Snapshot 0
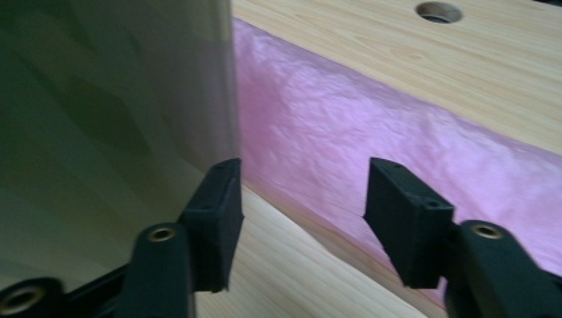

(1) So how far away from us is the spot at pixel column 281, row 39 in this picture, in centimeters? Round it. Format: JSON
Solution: {"value_cm": 29}
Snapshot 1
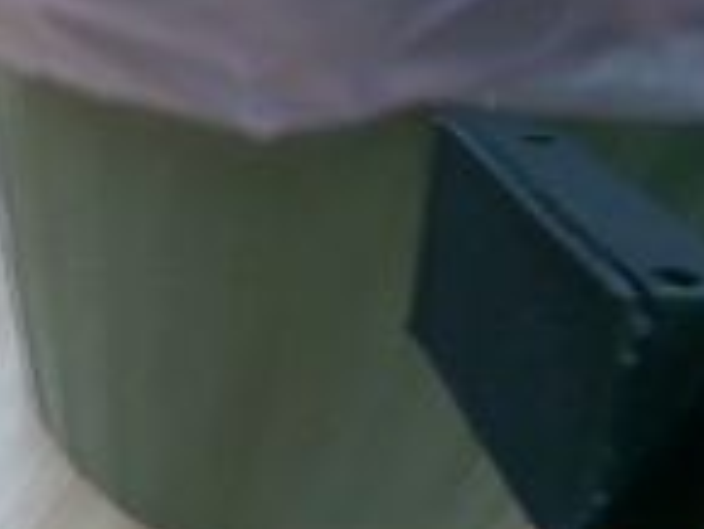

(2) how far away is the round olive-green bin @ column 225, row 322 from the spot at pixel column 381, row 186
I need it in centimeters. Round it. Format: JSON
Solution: {"value_cm": 4}
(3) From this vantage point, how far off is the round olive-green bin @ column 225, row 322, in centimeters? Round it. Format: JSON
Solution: {"value_cm": 20}
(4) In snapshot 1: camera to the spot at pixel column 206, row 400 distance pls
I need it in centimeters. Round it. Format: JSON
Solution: {"value_cm": 22}
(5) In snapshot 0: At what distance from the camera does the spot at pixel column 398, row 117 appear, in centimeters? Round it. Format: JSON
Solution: {"value_cm": 22}
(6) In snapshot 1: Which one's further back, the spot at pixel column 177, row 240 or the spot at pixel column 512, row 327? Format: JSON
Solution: {"value": "spot at pixel column 177, row 240"}
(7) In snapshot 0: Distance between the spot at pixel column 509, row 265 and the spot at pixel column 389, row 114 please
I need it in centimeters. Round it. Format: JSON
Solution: {"value_cm": 18}
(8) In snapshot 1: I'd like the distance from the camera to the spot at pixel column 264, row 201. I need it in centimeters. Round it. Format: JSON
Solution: {"value_cm": 17}
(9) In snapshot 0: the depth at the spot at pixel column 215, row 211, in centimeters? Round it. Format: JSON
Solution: {"value_cm": 7}
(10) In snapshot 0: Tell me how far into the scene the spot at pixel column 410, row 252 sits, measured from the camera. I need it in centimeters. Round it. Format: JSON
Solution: {"value_cm": 7}
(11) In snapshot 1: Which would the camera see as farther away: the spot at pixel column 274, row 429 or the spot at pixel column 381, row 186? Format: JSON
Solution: {"value": "spot at pixel column 274, row 429"}
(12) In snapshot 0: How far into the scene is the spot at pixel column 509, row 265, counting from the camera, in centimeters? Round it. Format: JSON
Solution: {"value_cm": 5}
